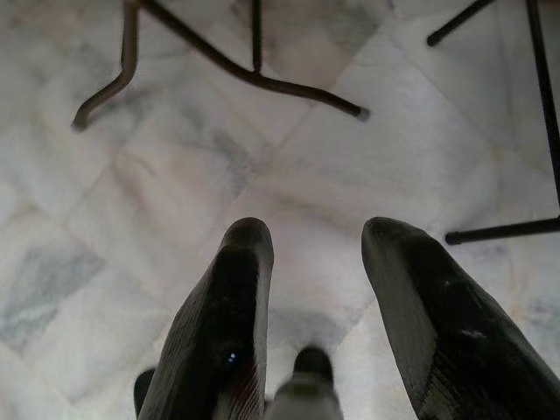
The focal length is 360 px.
Tell me the distance from the viewpoint to the spot at pixel (31, 75). (in m) Number only.
0.867
What's the camera depth reading for the spot at pixel (66, 261)? (in m) Number only.
0.736
depth of the spot at pixel (85, 248)
(in m) Number only.
0.737
What depth would a depth sensor at the camera report for the spot at pixel (150, 171)? (in m) Number only.
0.765
Could you work out the distance between the spot at pixel (87, 68) and the spot at pixel (31, 75)? (in m) Number only.
0.144
distance from camera to the spot at pixel (66, 124)? (in m) Number only.
0.830
What depth would a depth sensor at the camera report for the spot at pixel (87, 68)? (in m) Number only.
0.854
